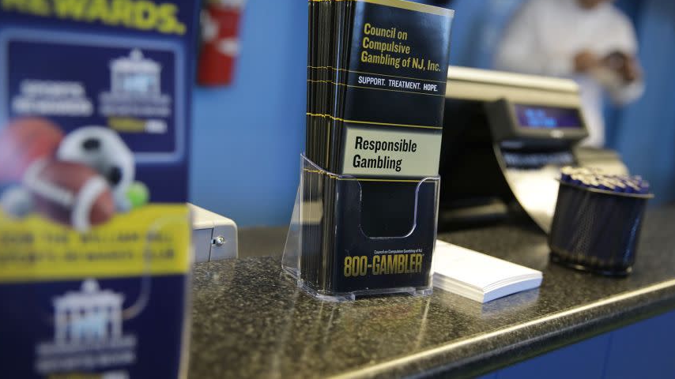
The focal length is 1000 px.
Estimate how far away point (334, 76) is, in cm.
107.7
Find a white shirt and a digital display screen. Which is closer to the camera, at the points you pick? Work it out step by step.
White shirt: at (561, 43), depth ≈ 336.8 cm
Digital display screen: at (547, 117), depth ≈ 165.3 cm
Compare the depths: 165.3 < 336.8
Closer to the camera: digital display screen
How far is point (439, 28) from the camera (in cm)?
112.6
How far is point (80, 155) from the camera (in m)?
0.85
